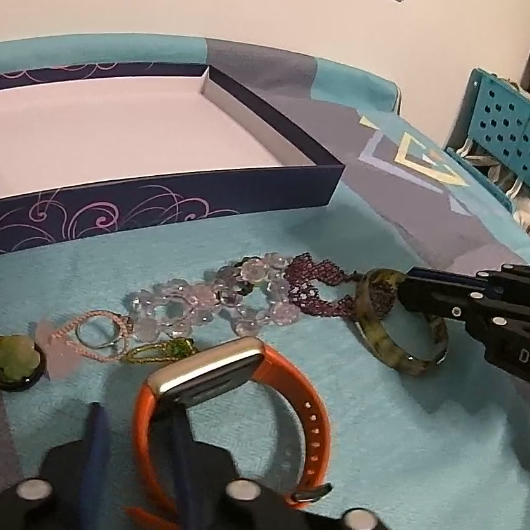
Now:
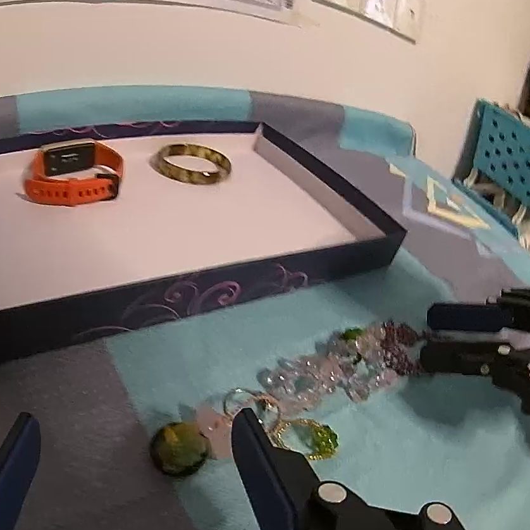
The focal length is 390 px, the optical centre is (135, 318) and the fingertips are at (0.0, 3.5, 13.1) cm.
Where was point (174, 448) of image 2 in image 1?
out of view
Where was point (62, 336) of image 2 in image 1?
out of view
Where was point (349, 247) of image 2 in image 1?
[262, 172]
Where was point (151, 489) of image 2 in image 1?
out of view
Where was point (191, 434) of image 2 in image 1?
[23, 347]
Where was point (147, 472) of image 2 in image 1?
out of view
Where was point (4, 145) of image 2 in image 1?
out of view
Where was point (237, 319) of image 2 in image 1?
[118, 244]
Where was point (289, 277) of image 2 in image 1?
[182, 203]
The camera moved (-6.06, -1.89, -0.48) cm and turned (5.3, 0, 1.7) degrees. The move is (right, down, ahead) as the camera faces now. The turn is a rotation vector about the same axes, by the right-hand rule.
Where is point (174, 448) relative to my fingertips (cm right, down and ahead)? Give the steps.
In image 1: out of view, so can't triangulate
Estimated depth ≈ 13.1 cm
Right of the camera ≈ 1.4 cm
Down from the camera ≈ 4.6 cm
Offset = (right, down, depth) - fingertips = (1.4, 4.6, 13.1) - (0.0, 3.5, 13.1) = (1.4, 1.1, 0.0) cm
Would the fingertips close on that exact spot? maybe
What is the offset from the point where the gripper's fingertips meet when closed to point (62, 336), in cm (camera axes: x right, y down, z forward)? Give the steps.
In image 1: out of view, so can't triangulate
Estimated depth ≈ 16.5 cm
Right of the camera = (x - centre x) * depth / focal length = (62 - 135) * 16.5 / 390 = -3.1 cm
Down from the camera = (y - centre y) * depth / focal length = (336 - 318) * 16.5 / 390 = 0.8 cm
Offset = (right, down, depth) - fingertips = (-3.1, 0.8, 16.5) - (0.0, 3.5, 13.1) = (-3.1, -2.7, 3.4) cm
Would the fingertips close on that exact spot? no
